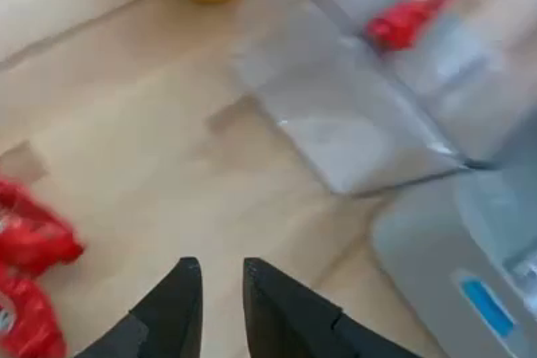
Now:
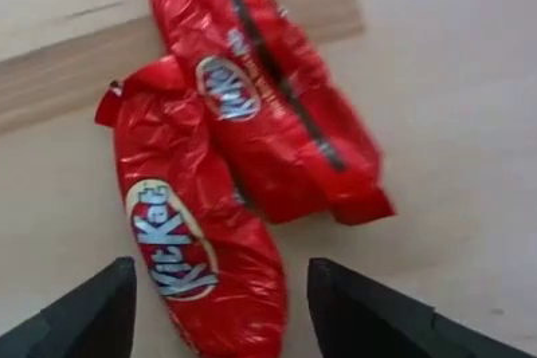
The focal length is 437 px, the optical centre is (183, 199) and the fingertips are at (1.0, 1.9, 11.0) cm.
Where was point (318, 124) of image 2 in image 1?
[37, 220]
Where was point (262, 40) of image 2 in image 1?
out of view
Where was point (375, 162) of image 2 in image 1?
[70, 229]
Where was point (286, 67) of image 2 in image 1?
[13, 200]
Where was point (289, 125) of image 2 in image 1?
[23, 226]
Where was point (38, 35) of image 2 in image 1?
out of view
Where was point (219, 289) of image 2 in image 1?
[19, 318]
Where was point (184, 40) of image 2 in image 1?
out of view
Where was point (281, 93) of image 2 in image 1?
[14, 213]
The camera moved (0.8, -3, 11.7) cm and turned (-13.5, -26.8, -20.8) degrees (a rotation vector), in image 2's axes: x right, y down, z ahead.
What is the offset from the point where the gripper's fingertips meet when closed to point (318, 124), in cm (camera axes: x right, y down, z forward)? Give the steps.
Same point in image 1: (37, 220)
Lens distortion: small
Without the rotation = (37, 220) rotated by (13.5, 26.8, 20.8) degrees = (264, 102)
Shift in x = 264 - 318 = -54 px
Pixels from centre = 264 - 183 = 81 px
Depth = (focal length * move right - pixels from centre * move ahead) / shift = (437 * 0.8 - 81 * 11.7) / (-54) = (349.6 - 947.7) / (-54) = -598.1 / (-54) = 11.1 cm
Right of the camera = (x - centre x) * depth / focal length = (318 - 183) * 11.1 / 437 = 3.4 cm
Down from the camera = (y - centre y) * depth / focal length = (124 - 199) * 11.1 / 437 = -1.9 cm
Offset = (right, down, depth) - fingertips = (3.4, -1.9, 11.1) - (1.0, 1.9, 11.0) = (2.4, -3.8, 0.1) cm
Is that point where the fingertips would close? no
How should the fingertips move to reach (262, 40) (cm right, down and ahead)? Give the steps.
Same point in image 1: out of view, so can't triangulate
Depth by eye ≈ 10.9 cm
Right of the camera = (x - centre x) * depth / focal length = (262 - 183) * 10.9 / 437 = 2.0 cm
Down from the camera = (y - centre y) * depth / focal length = (40 - 199) * 10.9 / 437 = -4.0 cm
Offset = (right, down, depth) - fingertips = (2.0, -4.0, 10.9) - (1.0, 1.9, 11.0) = (1.0, -5.9, -0.1) cm
Is that point where the fingertips would close? no
